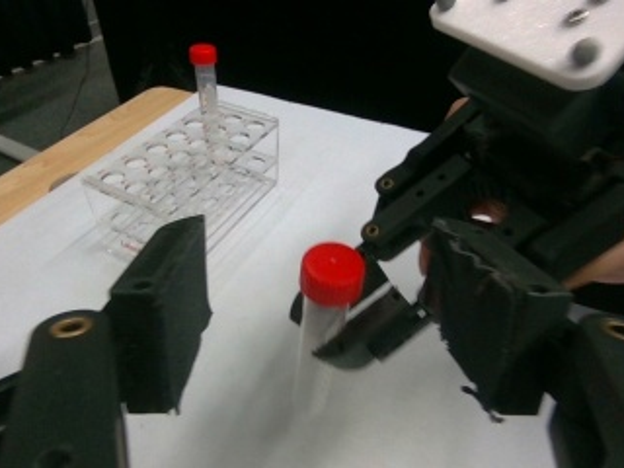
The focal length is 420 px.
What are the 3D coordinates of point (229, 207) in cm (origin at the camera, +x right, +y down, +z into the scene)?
(-7.8, -2.4, 39.0)

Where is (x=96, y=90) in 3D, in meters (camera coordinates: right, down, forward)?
(-1.012, -0.673, 1.909)

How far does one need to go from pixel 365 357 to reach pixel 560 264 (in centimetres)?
7.3

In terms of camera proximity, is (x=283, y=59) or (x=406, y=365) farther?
(x=283, y=59)

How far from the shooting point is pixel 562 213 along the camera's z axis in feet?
0.478

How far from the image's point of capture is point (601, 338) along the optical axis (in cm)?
6.5

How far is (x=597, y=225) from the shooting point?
136mm

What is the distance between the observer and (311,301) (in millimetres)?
144

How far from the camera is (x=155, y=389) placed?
7.9cm

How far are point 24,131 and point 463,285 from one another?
1980 millimetres

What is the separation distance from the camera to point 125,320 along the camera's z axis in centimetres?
7.4

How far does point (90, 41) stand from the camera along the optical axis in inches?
91.09

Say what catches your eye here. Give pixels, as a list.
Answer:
- clear rack [188,176]

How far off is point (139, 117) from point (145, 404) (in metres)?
0.544

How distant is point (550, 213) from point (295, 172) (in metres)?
0.314

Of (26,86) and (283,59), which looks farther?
(26,86)

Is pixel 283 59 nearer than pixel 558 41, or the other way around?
pixel 558 41

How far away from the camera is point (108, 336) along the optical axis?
6.6cm
